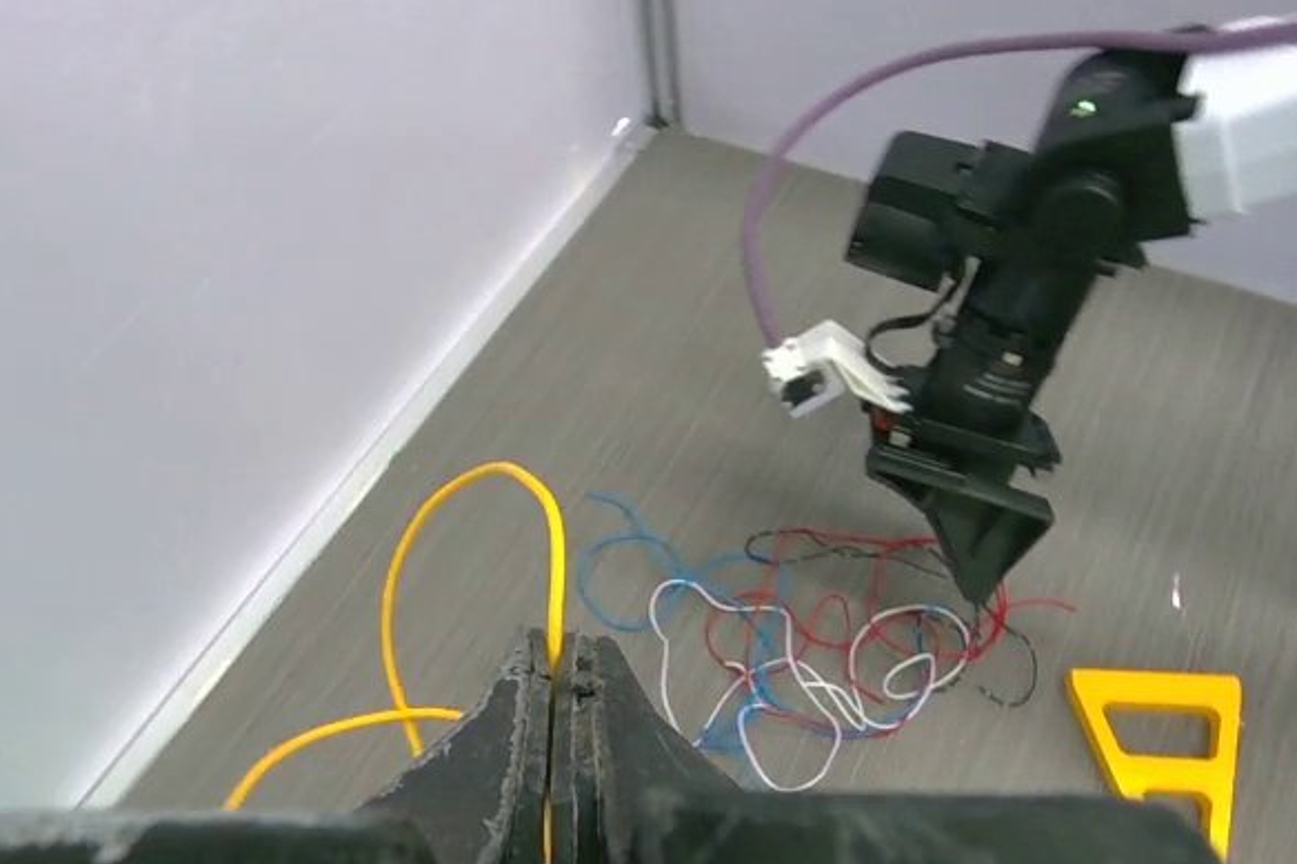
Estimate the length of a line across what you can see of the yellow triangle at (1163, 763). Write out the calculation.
Actual span: about 7.6 cm
Edges: (1099, 761), (1236, 767)
Span in the image = sqrt((1236 - 1099)^2 + (767 - 761)^2) = 137 px
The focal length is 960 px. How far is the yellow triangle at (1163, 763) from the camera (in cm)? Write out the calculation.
Distance from the camera = focal length * actual span / span in the image = 960 * 7.6 / 137 = 53.3 cm
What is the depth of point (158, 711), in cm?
69.7
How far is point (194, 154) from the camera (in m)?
0.551
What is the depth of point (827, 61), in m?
0.830
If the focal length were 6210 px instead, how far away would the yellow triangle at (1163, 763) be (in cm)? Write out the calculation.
Distance from the camera = focal length * actual span / span in the image = 6210 * 7.6 / 137 = 344.5 cm
